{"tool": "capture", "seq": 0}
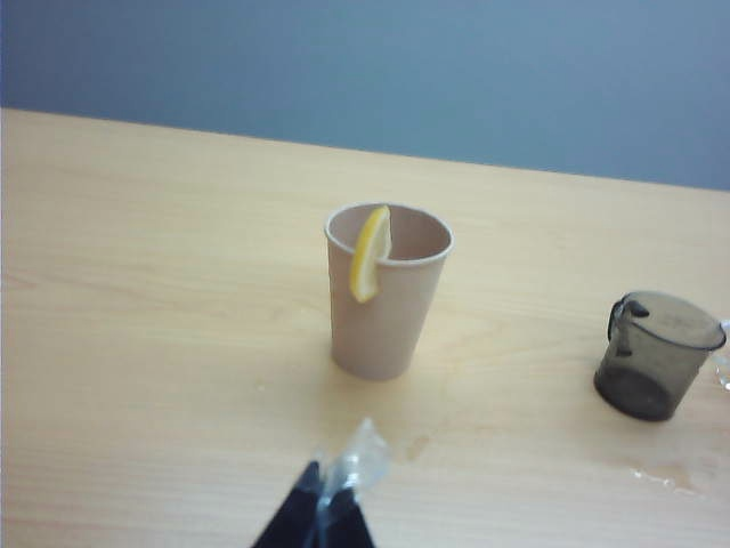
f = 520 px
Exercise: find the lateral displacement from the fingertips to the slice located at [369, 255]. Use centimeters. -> Right by 0.6 cm
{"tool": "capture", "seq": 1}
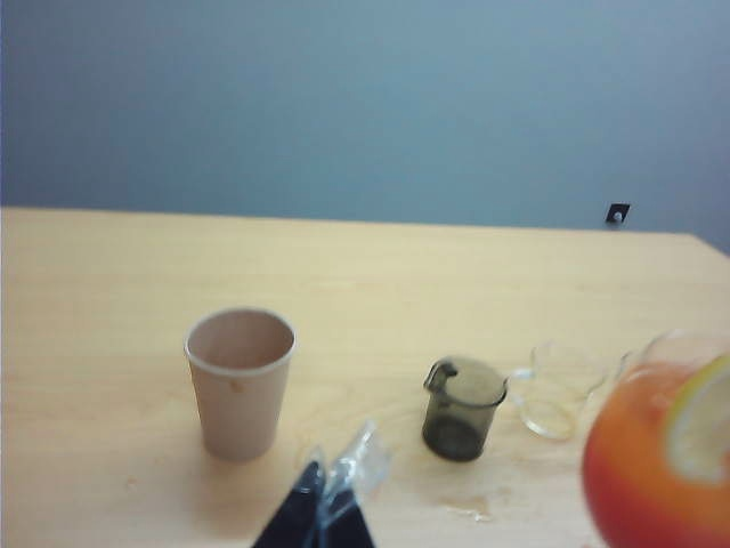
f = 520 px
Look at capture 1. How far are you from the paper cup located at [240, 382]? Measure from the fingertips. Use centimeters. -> 24.7 cm
